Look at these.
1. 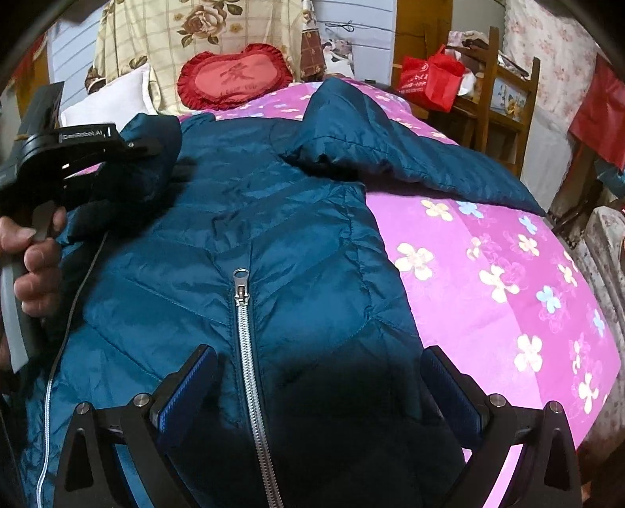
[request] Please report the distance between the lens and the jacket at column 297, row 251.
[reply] 168 millimetres
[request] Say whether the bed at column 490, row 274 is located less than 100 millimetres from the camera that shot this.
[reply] no
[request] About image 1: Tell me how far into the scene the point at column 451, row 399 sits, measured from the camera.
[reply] 71 millimetres
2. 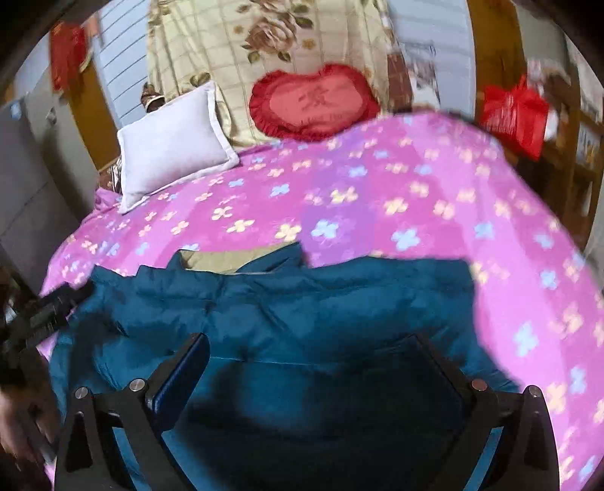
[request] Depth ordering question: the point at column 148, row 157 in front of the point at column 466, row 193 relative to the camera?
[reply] no
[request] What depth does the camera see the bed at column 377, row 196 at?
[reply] 356 millimetres
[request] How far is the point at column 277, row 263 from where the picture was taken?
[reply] 253 millimetres
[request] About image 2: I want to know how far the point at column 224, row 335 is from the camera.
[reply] 172 millimetres
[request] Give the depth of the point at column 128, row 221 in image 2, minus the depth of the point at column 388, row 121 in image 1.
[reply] 220 millimetres
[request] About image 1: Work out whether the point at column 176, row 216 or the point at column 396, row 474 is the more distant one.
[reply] the point at column 176, row 216
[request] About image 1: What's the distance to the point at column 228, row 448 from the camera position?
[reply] 87 millimetres
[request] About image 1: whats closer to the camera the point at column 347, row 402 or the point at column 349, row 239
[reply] the point at column 347, row 402
